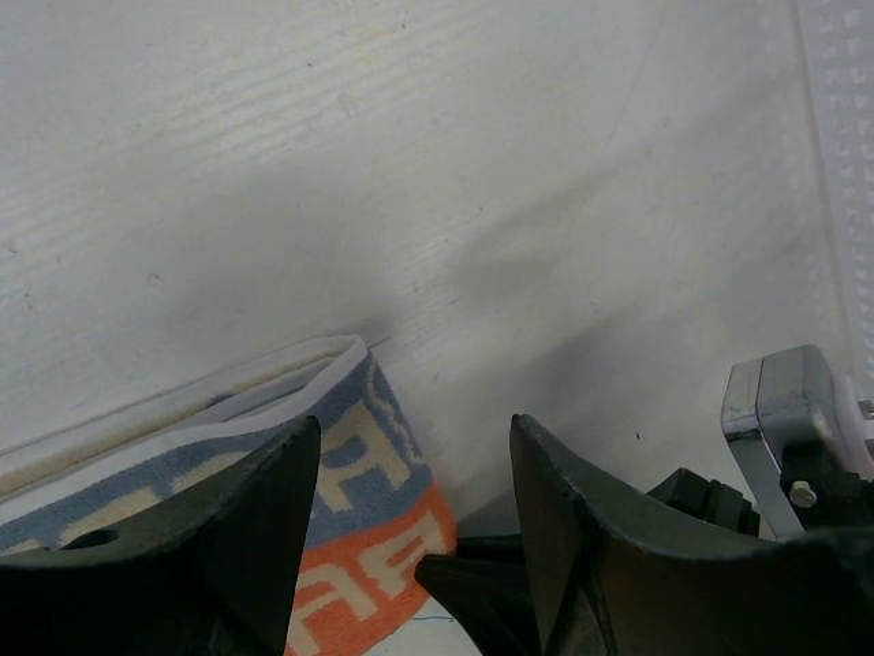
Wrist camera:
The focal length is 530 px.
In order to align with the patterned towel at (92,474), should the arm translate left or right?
left
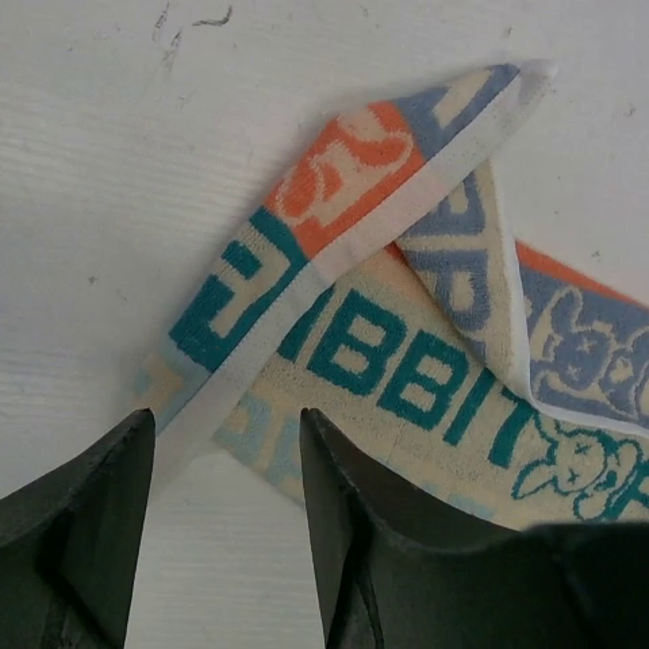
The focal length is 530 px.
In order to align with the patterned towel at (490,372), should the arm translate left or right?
right
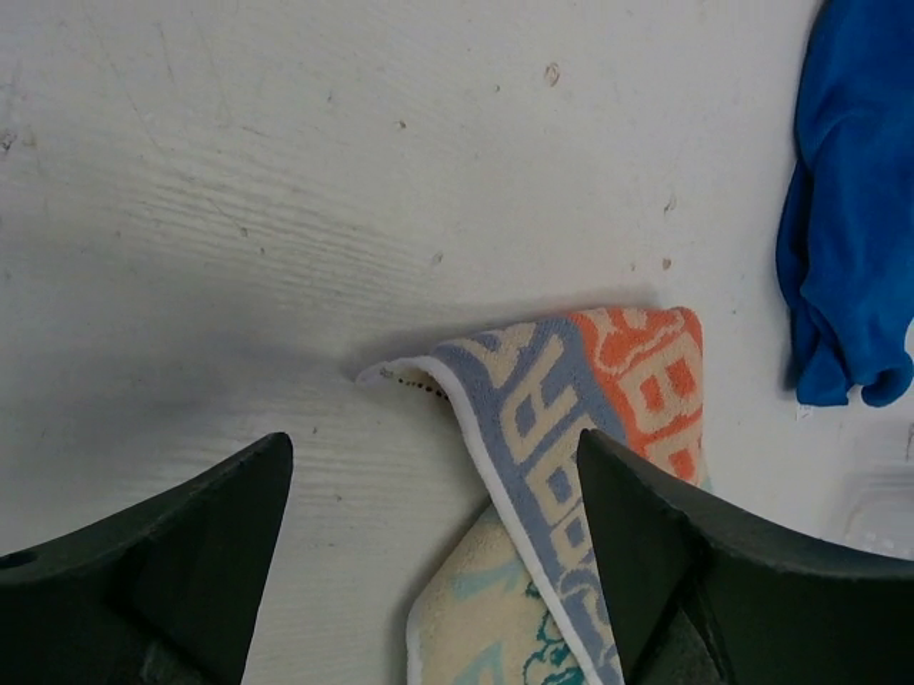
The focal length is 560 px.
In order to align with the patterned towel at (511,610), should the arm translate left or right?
right
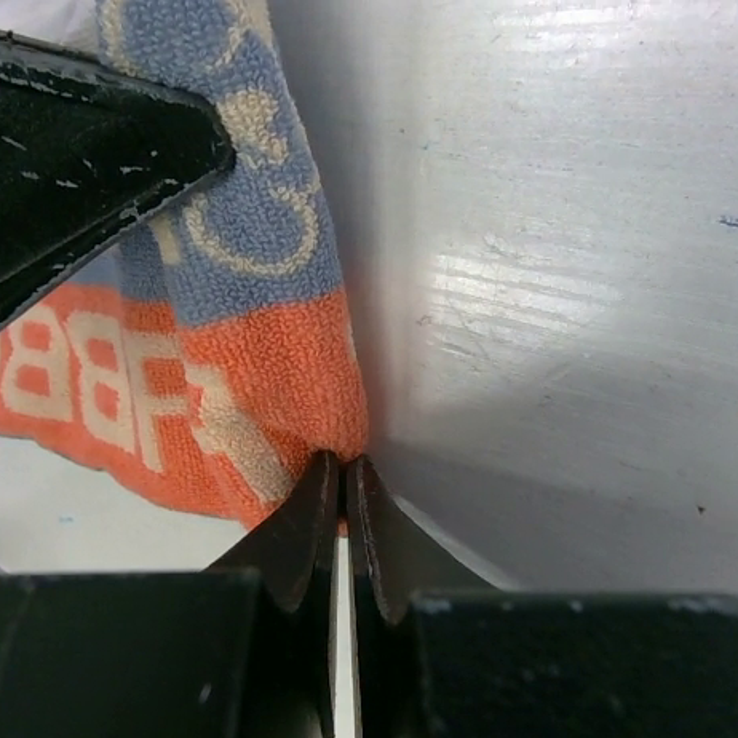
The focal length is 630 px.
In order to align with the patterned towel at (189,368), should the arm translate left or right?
left
